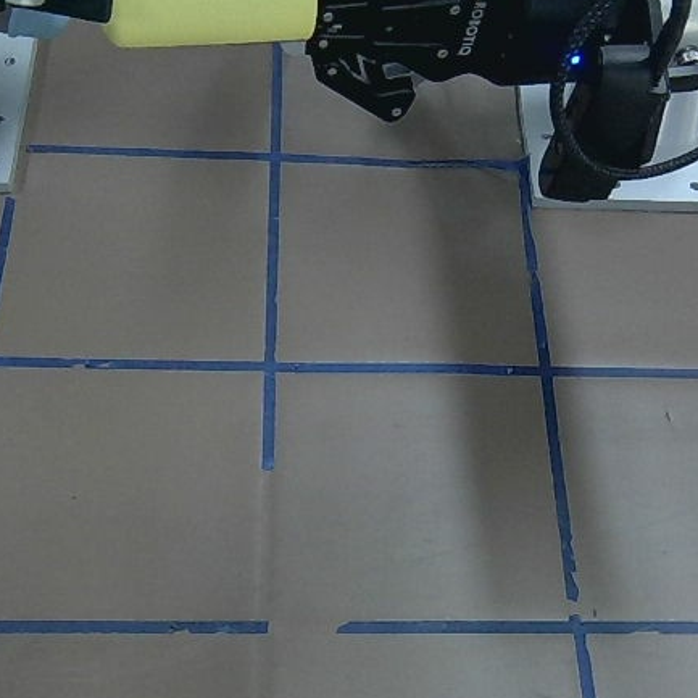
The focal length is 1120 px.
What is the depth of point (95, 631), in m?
0.844
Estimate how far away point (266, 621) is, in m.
0.856
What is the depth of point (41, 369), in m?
0.957
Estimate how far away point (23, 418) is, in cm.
93.7
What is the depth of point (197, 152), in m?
1.092
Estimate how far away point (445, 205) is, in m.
1.074
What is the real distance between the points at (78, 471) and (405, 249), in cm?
36.4
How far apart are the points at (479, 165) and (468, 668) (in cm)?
51.0
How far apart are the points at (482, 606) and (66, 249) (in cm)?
50.1
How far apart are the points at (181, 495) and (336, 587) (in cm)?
14.8
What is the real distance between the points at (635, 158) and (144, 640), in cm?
51.7
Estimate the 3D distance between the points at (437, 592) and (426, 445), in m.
0.133
